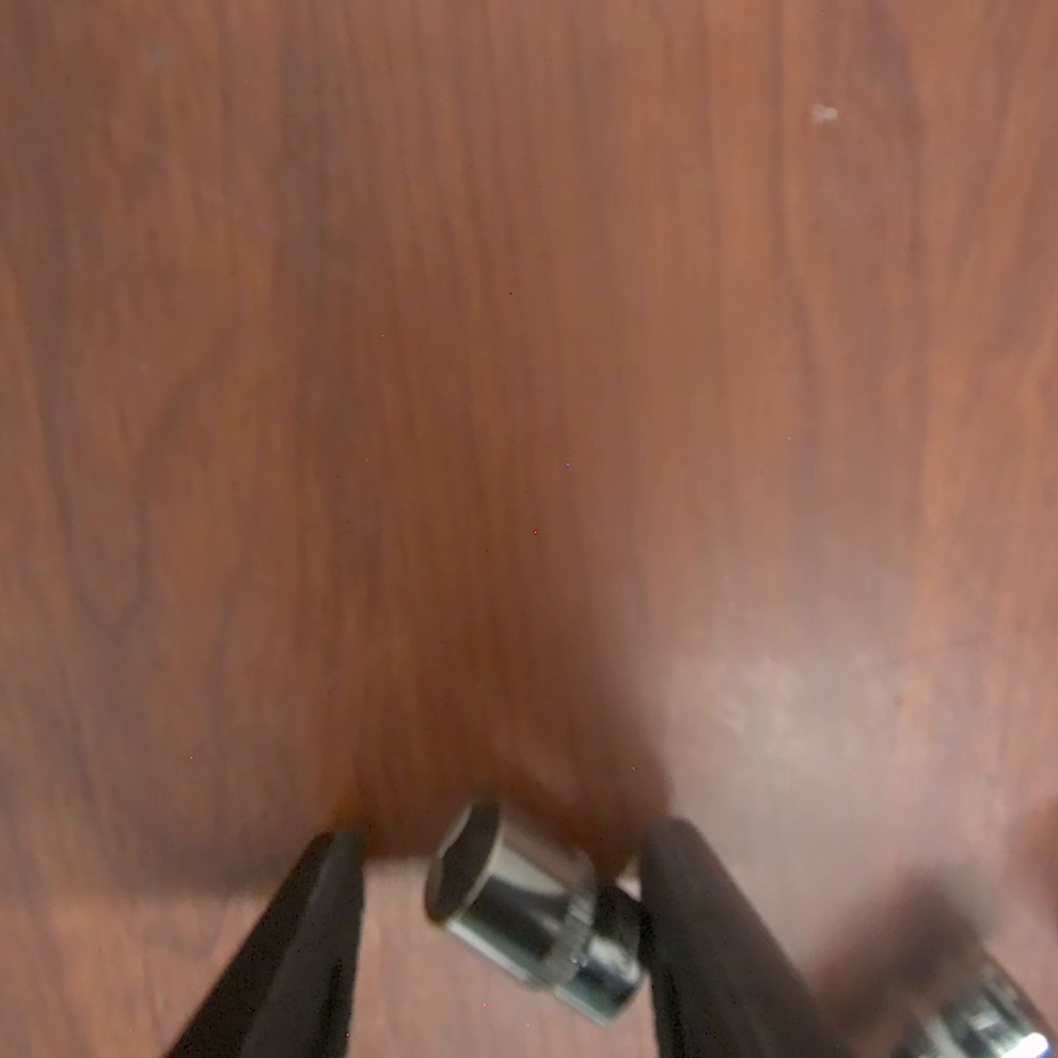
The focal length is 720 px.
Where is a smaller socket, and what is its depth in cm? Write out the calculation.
Position in the image: (515, 891)
Edge pixels: (441, 848), (643, 974)
Size in the image = √((643 - 441)² + (974 - 848)²) = 238 px
True size ≈ 2.8 cm
Distance from the camera = focal length · true size / size in the image = 720 · 2.8 / 238 = 8.5 cm
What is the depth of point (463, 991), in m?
0.102
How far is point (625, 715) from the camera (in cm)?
9.3
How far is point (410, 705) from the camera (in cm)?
9.1
